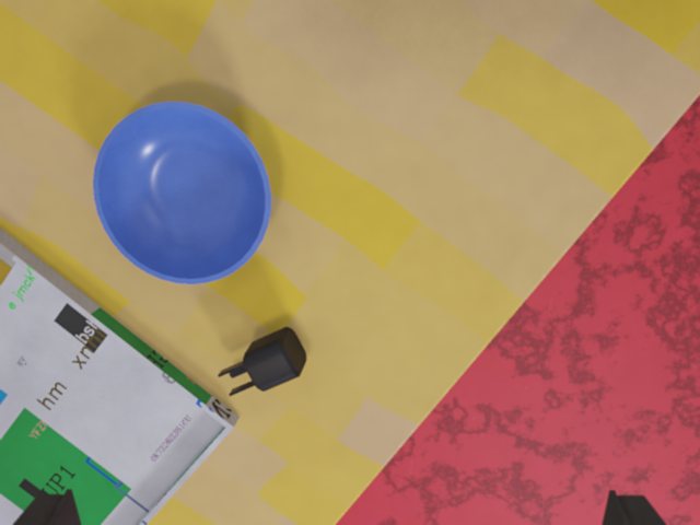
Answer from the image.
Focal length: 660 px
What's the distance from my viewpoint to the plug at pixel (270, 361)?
approx. 0.350 m
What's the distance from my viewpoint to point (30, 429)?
approx. 0.413 m
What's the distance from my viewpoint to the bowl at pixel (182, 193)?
approx. 0.356 m
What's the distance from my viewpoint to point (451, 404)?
approx. 1.045 m
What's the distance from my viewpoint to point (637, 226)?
approx. 0.932 m
